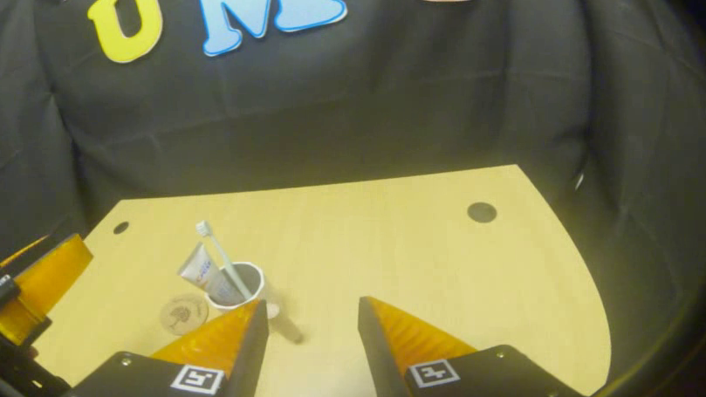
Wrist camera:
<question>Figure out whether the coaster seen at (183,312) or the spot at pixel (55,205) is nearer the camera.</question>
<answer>The coaster seen at (183,312)</answer>
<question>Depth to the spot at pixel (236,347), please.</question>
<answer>8.7cm</answer>
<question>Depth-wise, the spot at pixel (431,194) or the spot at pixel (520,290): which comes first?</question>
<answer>The spot at pixel (520,290)</answer>
